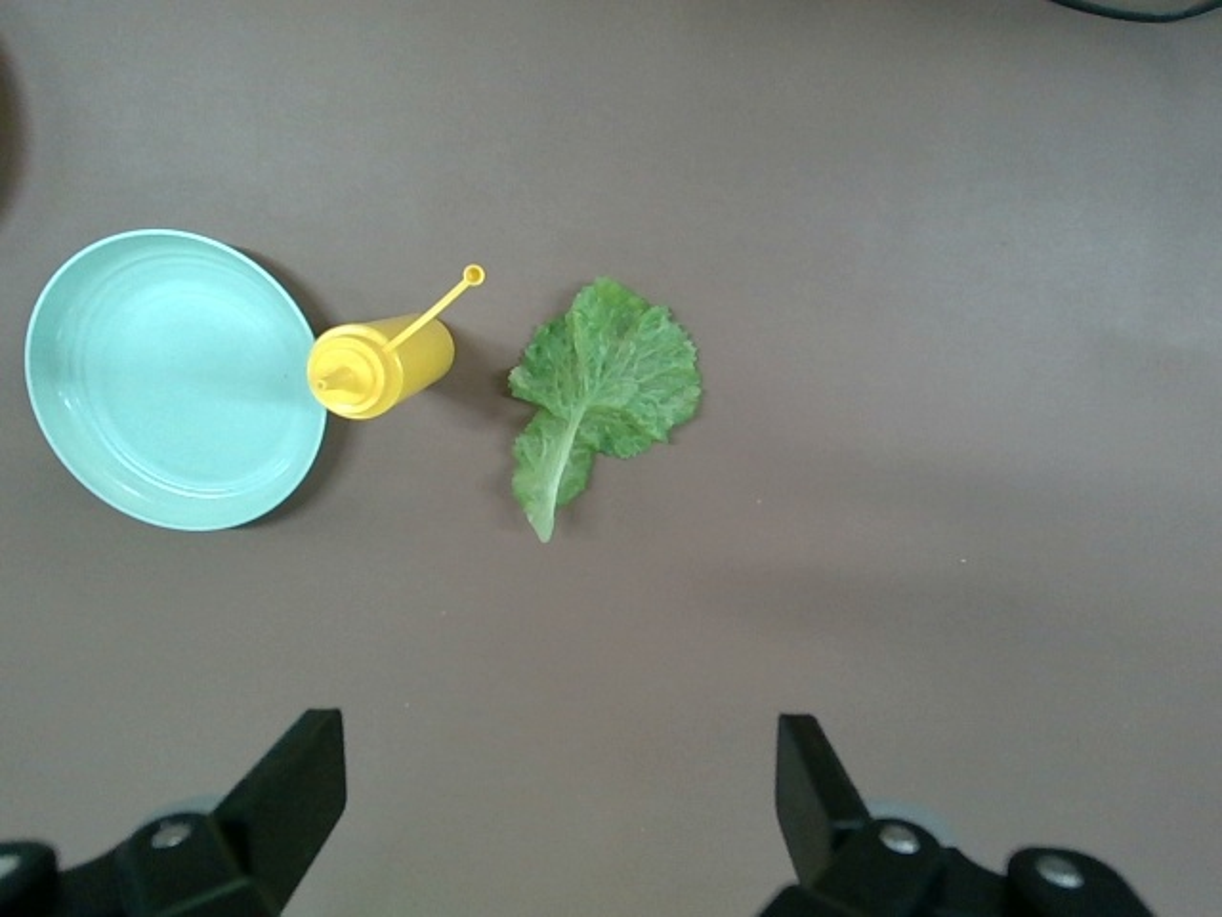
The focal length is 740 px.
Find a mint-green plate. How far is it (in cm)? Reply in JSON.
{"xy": [167, 348], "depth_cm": 49.6}
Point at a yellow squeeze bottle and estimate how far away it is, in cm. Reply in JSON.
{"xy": [367, 363], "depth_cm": 35.2}
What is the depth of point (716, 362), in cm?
50.2
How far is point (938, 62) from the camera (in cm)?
45.7
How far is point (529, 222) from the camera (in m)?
0.482
